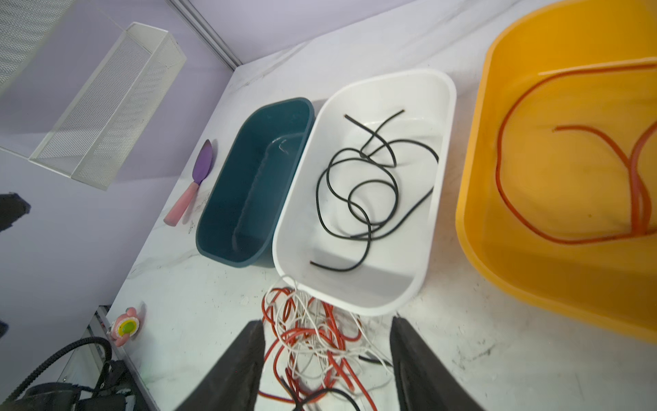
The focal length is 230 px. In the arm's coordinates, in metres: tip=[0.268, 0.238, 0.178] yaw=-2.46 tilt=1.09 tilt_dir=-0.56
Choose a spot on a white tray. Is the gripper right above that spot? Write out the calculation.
White tray: at (370, 290)
Spot straight below the gripper: (414, 337)
Error right in the picture ~ -0.034 m
Error up in the picture ~ 0.042 m
Picture right, in the arm's axes = (cos(yaw), sin(yaw)) = (cos(-2.46), sin(-2.46)) = (-0.777, -0.630)
Picture up, in the arm's axes = (-sin(yaw), cos(yaw)) = (0.630, -0.777)
Move = error right * picture right + error up * picture up = -0.034 * (-0.777, -0.630) + 0.042 * (0.630, -0.777) = (0.053, -0.011) m
Goal = tip + move = (0.268, 0.238) + (0.053, -0.011) = (0.321, 0.227) m
Distance to move = sqrt(0.053**2 + (-0.011)**2) = 0.054 m
Lined up (within 0.02 m)? 0.054 >= 0.02, so no
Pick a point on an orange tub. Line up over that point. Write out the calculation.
Orange tub: at (557, 207)
Spot straight below the gripper: (414, 337)
Error right in the picture ~ 0.137 m
Error up in the picture ~ 0.087 m
Picture right, in the arm's axes = (cos(yaw), sin(yaw)) = (cos(-2.46), sin(-2.46)) = (-0.777, -0.630)
Picture up, in the arm's axes = (-sin(yaw), cos(yaw)) = (0.630, -0.777)
Move = error right * picture right + error up * picture up = 0.137 * (-0.777, -0.630) + 0.087 * (0.630, -0.777) = (-0.052, -0.154) m
Goal = tip + move = (0.268, 0.238) + (-0.052, -0.154) = (0.216, 0.084) m
Distance to move = sqrt((-0.052)**2 + (-0.154)**2) = 0.163 m
Already lined up (within 0.02 m)? 0.163 >= 0.02, so no
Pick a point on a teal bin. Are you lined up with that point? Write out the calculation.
Teal bin: at (238, 220)
Spot straight below the gripper: (414, 337)
Error right in the picture ~ -0.258 m
Error up in the picture ~ 0.169 m
Picture right, in the arm's axes = (cos(yaw), sin(yaw)) = (cos(-2.46), sin(-2.46)) = (-0.777, -0.630)
Picture up, in the arm's axes = (-sin(yaw), cos(yaw)) = (0.630, -0.777)
Move = error right * picture right + error up * picture up = -0.258 * (-0.777, -0.630) + 0.169 * (0.630, -0.777) = (0.307, 0.031) m
Goal = tip + move = (0.268, 0.238) + (0.307, 0.031) = (0.575, 0.269) m
Distance to move = sqrt(0.307**2 + 0.031**2) = 0.309 m
Lined up (within 0.02 m)? 0.309 >= 0.02, so no
